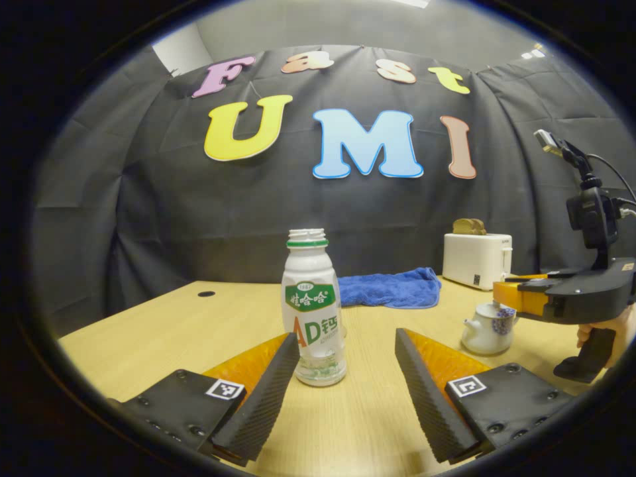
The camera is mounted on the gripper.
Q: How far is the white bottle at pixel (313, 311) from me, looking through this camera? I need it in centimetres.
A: 18.9 centimetres.
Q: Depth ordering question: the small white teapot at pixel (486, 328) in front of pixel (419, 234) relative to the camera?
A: Yes.
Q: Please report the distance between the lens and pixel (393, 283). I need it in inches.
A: 21.7 inches.
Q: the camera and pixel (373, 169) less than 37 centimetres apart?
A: No.
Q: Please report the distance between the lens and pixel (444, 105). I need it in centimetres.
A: 63.0 centimetres.
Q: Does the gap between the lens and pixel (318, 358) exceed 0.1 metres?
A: Yes.
